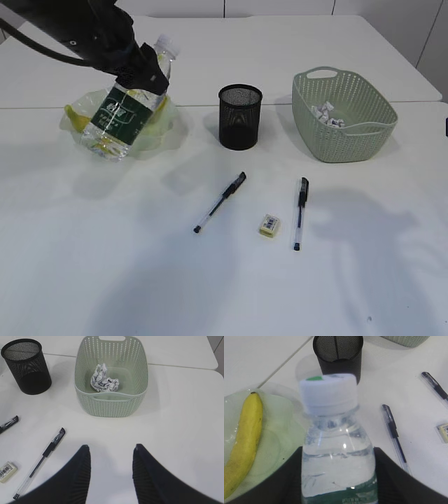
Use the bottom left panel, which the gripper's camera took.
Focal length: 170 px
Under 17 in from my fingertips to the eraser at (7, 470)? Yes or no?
Yes
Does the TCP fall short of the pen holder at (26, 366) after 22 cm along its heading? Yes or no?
Yes
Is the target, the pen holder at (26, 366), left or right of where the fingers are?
Left
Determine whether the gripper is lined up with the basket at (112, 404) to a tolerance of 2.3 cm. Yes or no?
No
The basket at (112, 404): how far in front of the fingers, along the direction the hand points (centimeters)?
21.5 cm
